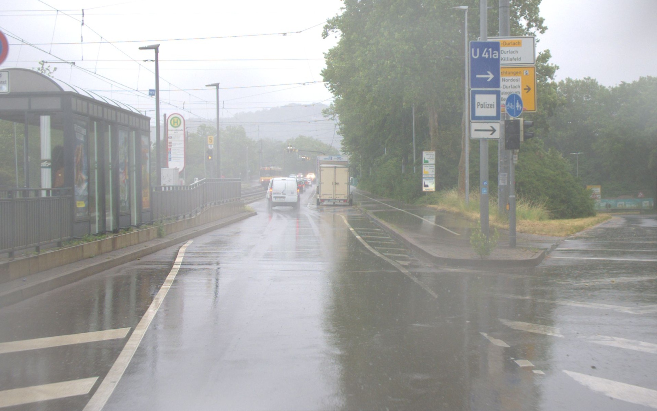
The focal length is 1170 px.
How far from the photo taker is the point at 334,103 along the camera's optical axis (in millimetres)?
22249

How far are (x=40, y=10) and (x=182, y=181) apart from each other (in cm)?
1716

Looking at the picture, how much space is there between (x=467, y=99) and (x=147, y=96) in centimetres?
3622

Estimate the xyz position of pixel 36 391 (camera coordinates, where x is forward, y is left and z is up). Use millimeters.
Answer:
(8639, 2135, -1390)

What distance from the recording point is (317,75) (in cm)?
2232

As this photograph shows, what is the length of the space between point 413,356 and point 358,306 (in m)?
1.39

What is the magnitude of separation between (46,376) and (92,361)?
0.83 m

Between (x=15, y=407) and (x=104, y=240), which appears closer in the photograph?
(x=15, y=407)

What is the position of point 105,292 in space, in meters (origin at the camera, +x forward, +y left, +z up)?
(16.22, 3.05, -1.25)

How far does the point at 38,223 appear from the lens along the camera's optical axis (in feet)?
56.2

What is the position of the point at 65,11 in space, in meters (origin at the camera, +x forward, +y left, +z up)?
(15.85, 3.52, 2.55)

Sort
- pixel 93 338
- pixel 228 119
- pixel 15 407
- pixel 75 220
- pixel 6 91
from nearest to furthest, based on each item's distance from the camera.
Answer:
pixel 15 407
pixel 93 338
pixel 6 91
pixel 75 220
pixel 228 119

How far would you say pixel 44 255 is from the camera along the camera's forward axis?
17432 mm

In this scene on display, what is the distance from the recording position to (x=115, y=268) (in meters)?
19.9

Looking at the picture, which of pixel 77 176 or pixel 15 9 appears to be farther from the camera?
pixel 77 176

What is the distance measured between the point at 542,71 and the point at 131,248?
21.5 metres

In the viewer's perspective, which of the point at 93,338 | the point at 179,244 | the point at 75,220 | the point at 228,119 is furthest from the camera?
the point at 228,119

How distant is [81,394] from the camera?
337 inches

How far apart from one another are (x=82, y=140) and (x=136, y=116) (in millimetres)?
5585

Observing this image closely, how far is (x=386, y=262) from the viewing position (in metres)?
22.3

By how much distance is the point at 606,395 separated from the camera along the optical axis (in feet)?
28.8

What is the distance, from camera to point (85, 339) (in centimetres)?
1143

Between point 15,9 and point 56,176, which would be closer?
point 15,9
